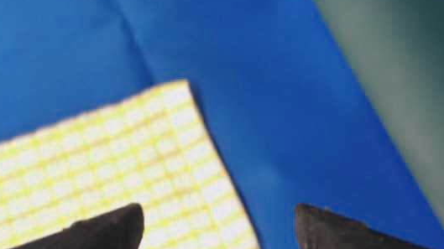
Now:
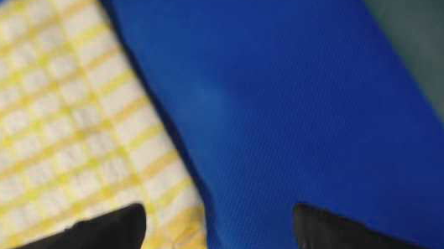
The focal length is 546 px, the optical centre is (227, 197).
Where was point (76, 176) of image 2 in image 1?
[174, 221]
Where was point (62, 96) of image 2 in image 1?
[166, 166]
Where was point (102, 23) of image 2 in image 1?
[196, 119]
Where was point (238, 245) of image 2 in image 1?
out of view
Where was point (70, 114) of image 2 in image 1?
[171, 179]
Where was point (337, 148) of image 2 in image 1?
[355, 217]
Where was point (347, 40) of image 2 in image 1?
[365, 144]
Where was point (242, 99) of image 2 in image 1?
[290, 178]
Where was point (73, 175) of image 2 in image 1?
[172, 221]
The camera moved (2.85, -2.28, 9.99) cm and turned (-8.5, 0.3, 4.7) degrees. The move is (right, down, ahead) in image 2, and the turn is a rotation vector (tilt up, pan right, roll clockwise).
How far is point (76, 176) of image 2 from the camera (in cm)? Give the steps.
In image 1: (174, 221)
Lens distortion: small
Without the rotation = (174, 221) rotated by (8.5, -0.3, -4.7) degrees = (170, 144)
Parallax in x = 170 - 76 = 94 px
Pixels from centre = 170 - 227 = -57 px
Depth = (focal length × move right - pixels from centre × move ahead) / parallax = (546 × 2.85 - (-57) × 9.99) / 94 = (1556.1 - (-569.43)) / 94 = 2125.53 / 94 = 22.6 cm
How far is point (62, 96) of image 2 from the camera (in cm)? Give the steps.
In image 1: (166, 166)
Lens distortion: small
Without the rotation = (166, 166) rotated by (8.5, -0.3, -4.7) degrees = (156, 89)
Parallax in x = 156 - 62 = 94 px
Pixels from centre = 156 - 227 = -71 px
Depth = (focal length × move right - pixels from centre × move ahead) / parallax = (546 × 2.85 - (-71) × 9.99) / 94 = (1556.1 - (-709.29)) / 94 = 2265.39 / 94 = 24.1 cm
